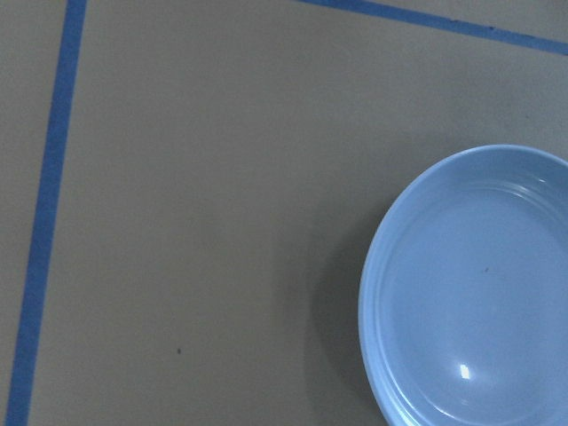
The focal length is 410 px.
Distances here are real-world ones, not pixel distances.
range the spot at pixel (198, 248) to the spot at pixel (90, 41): 12.9 centimeters.
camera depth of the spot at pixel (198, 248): 22.7 centimeters.
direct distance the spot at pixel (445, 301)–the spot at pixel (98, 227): 20.0 centimeters.
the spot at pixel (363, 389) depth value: 23.9 centimeters.
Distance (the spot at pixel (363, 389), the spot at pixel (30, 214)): 20.4 centimeters.
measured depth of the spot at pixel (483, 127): 27.7 centimeters.
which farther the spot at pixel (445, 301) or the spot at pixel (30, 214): The spot at pixel (445, 301).
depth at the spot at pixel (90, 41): 22.7 centimeters.
